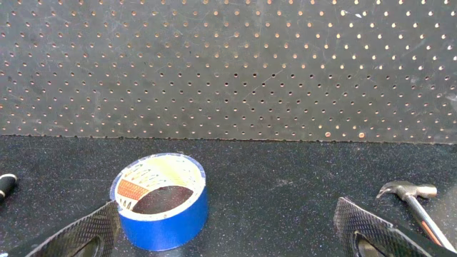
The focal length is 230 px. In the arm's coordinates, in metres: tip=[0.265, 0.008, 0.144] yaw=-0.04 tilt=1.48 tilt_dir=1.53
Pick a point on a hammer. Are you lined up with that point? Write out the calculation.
Hammer: pixel (410, 196)
Spot straight below the gripper: below the image
Gap right in the image ≈ 0.198 m
Gap up in the image ≈ 0.110 m
Image right, in the arm's axes = (cos(yaw), sin(yaw)) = (cos(-0.04), sin(-0.04)) = (0.999, -0.040)
Image up, in the arm's axes = (-sin(yaw), cos(yaw)) = (0.040, 0.999)
Move = gap right * image right + gap up * image up = 0.198 * (0.999, -0.040) + 0.110 * (0.040, 0.999) = (0.202, 0.102) m
Goal = tip + move = (0.265, 0.008) + (0.202, 0.102) = (0.467, 0.110) m
Length of the move = sqrt(0.202^2 + 0.102^2) = 0.226 m
Lined up (within 0.02 m)? 0.226 >= 0.02, so no
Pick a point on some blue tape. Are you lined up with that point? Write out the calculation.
Blue tape: pixel (163, 200)
Spot straight below the gripper: below the image
Gap right in the image ≈ -0.078 m
Gap up in the image ≈ 0.115 m
Image right, in the arm's axes = (cos(yaw), sin(yaw)) = (cos(-0.04), sin(-0.04)) = (0.999, -0.040)
Image up, in the arm's axes = (-sin(yaw), cos(yaw)) = (0.040, 0.999)
Move = gap right * image right + gap up * image up = -0.078 * (0.999, -0.040) + 0.115 * (0.040, 0.999) = (-0.073, 0.118) m
Goal = tip + move = (0.265, 0.008) + (-0.073, 0.118) = (0.192, 0.126) m
Length of the move = sqrt((-0.073)^2 + 0.118^2) = 0.139 m
Lined up (within 0.02 m)? 0.139 >= 0.02, so no
